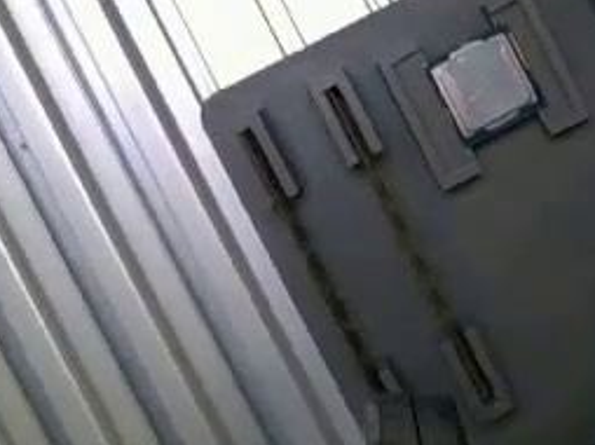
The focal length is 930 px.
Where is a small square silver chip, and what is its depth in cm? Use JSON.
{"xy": [481, 80], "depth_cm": 35.6}
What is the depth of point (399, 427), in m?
0.142
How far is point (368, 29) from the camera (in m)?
0.366
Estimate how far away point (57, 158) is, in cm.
37.4
